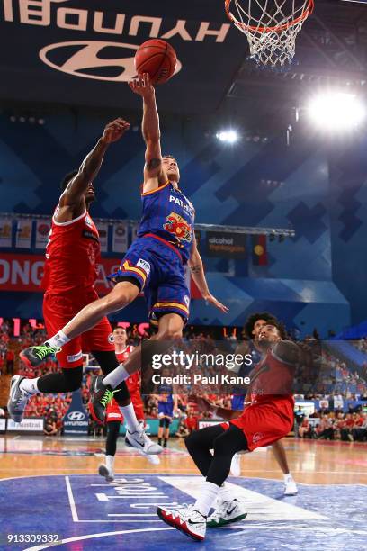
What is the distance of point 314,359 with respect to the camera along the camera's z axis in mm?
15852

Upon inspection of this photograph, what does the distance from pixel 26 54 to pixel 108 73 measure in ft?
8.19

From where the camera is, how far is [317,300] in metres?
25.0

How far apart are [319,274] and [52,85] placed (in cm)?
1382

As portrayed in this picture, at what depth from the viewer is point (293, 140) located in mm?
26812

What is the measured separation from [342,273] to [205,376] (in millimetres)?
19756

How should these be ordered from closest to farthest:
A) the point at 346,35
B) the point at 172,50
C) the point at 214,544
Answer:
the point at 214,544 < the point at 172,50 < the point at 346,35

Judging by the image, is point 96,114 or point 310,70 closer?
point 310,70

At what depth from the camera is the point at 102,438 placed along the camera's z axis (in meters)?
16.9

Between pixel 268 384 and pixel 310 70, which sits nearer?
pixel 268 384

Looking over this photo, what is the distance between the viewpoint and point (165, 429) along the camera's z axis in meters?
14.9

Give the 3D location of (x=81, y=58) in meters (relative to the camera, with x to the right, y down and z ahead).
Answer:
(-2.86, -6.06, 16.20)

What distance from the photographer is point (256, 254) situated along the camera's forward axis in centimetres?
2512

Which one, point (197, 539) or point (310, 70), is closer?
point (197, 539)

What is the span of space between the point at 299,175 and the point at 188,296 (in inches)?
889

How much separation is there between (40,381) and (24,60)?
13997mm

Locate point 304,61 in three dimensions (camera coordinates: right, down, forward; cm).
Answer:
(428, -756, 2045)

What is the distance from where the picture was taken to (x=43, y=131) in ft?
80.6

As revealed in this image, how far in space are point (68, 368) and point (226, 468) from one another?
1.67 meters

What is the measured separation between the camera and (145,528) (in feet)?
15.7

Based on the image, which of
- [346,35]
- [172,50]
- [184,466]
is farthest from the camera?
[346,35]

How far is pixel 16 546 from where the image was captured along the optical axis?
13.1 ft

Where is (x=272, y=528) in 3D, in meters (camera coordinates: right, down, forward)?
(0.74, 2.11, 4.84)
